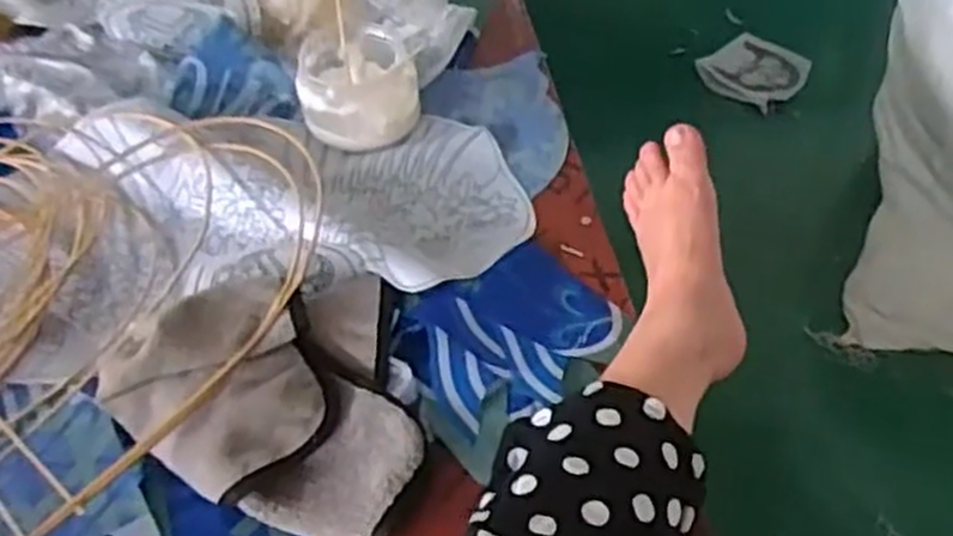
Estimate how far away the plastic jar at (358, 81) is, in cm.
91.3
